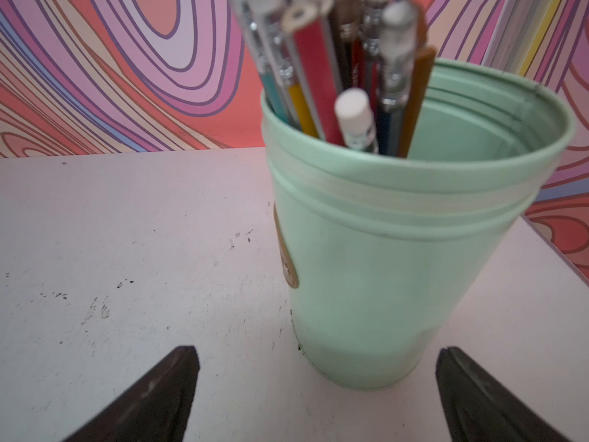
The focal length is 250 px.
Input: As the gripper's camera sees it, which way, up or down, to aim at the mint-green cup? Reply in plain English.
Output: From the wrist cam's viewpoint, getting the tool on the mint-green cup means going up.
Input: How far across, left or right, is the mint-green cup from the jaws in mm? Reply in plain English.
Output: The horizontal offset in the image from the tool tip to the mint-green cup is 20 millimetres right.
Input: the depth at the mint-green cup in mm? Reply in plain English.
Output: In this image, the depth of the mint-green cup is roughly 71 millimetres.
